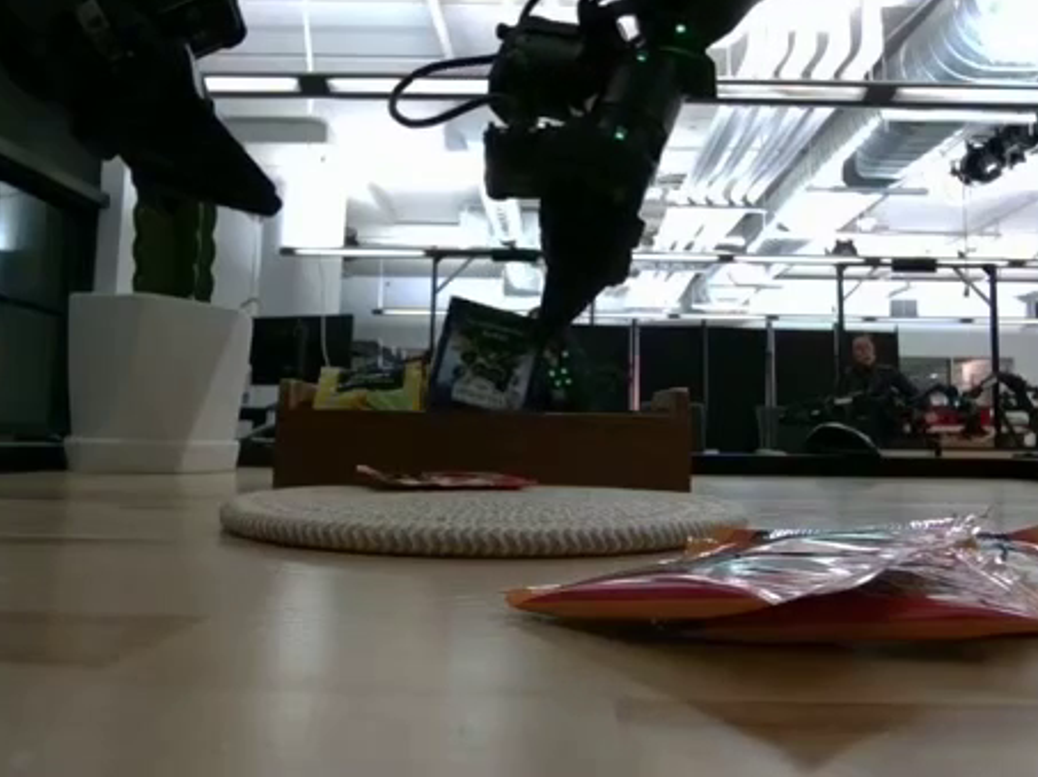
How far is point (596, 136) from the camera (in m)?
0.41
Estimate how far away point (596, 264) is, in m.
0.47
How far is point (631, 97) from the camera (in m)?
0.48
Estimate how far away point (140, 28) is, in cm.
35.0
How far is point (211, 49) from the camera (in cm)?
43.6
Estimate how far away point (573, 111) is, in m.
0.54
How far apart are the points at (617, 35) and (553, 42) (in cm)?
4.4
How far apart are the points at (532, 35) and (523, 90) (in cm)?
3.9
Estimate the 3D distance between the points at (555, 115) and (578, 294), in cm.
14.4
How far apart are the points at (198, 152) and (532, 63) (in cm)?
24.0
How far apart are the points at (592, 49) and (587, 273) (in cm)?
16.9
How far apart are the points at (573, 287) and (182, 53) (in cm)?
24.4
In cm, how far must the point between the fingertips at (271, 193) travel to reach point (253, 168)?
1.7
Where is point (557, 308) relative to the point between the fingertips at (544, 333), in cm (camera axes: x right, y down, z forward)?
0.9, -1.6, -0.6
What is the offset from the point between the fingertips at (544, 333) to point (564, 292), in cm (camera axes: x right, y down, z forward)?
1.3, -2.6, -0.7
